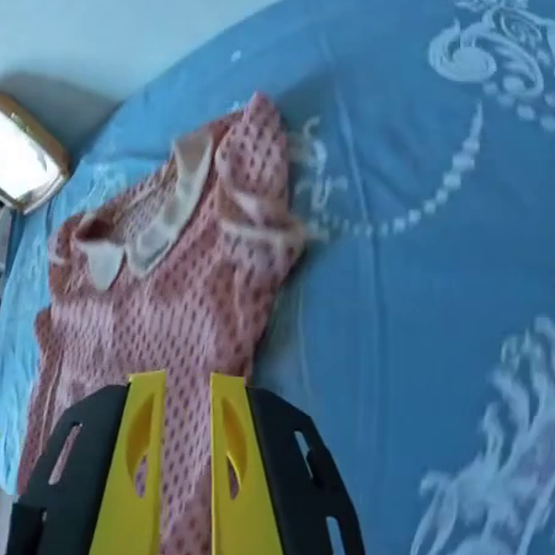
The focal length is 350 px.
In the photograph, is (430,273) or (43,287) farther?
(43,287)

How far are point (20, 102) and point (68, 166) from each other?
0.226 m

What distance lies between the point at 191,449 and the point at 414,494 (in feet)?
0.651

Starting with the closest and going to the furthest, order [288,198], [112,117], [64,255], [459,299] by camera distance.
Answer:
[459,299] → [288,198] → [64,255] → [112,117]

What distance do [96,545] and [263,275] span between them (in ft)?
0.886

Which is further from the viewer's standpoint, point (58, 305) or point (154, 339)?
point (58, 305)

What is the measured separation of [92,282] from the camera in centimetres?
52.2

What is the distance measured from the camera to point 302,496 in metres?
0.068

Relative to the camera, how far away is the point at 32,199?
916mm

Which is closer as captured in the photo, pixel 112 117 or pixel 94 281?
pixel 94 281

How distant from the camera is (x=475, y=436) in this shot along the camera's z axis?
187mm

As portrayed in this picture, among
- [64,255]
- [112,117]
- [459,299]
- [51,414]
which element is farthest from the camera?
[112,117]

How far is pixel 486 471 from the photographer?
174 mm

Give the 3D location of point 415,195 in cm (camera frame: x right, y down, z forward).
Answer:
(11.3, -7.1, 28.3)

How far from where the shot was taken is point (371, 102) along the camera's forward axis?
347 mm

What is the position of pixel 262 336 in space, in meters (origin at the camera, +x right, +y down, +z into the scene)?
(-0.013, 0.051, 0.303)

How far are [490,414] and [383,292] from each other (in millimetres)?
115

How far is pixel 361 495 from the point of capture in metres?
0.204

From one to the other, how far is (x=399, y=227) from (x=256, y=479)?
0.248 metres

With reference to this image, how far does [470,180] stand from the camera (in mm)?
261

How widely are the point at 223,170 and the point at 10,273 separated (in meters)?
0.945

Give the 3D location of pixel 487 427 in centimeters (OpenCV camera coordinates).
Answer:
(13.7, 8.0, 18.6)

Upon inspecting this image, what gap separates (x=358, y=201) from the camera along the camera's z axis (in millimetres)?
311
